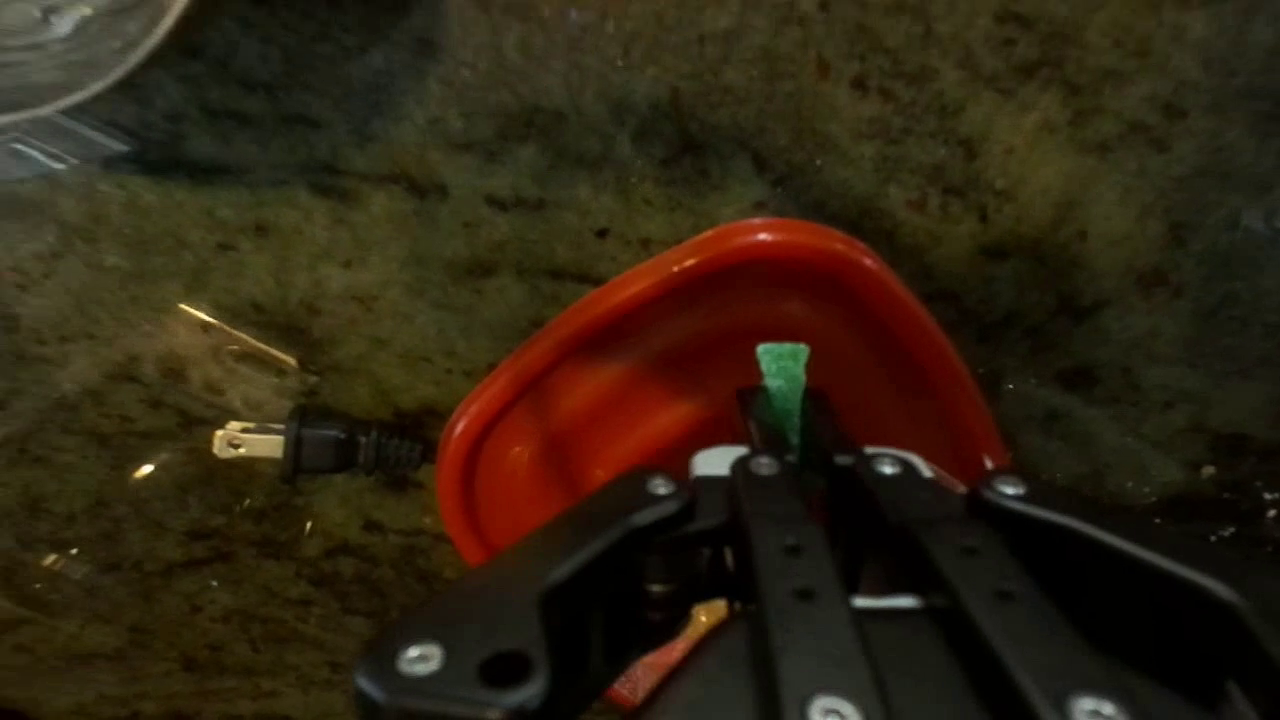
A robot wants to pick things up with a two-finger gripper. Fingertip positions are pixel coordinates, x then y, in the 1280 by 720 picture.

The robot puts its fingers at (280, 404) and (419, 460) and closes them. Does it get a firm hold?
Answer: No

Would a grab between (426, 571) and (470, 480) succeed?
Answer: No

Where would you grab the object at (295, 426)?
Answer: [[318, 477], [356, 373]]

